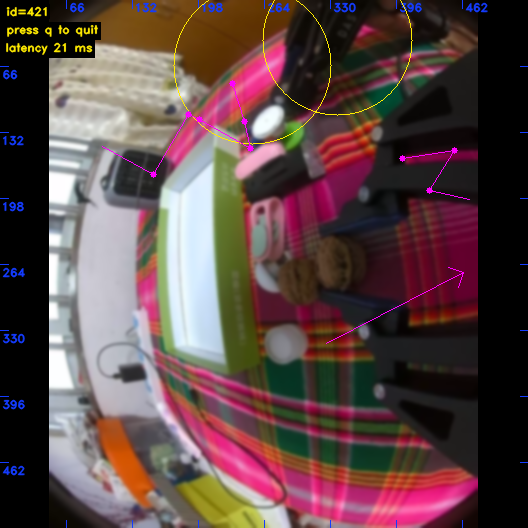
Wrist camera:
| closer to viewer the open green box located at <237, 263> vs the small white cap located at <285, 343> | The small white cap |
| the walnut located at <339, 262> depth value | 100 mm |
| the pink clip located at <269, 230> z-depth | 142 mm |
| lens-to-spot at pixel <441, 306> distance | 81 mm |
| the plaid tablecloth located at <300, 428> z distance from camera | 131 mm |
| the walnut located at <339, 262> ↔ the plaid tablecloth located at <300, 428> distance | 145 mm |
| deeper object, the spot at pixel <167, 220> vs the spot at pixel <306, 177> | The spot at pixel <167, 220> |
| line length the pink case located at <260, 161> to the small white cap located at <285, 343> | 138 mm |
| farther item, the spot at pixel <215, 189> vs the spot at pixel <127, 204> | The spot at pixel <127, 204> |
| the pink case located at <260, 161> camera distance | 147 mm |
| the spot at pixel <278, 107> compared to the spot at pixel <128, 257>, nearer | The spot at pixel <278, 107> |
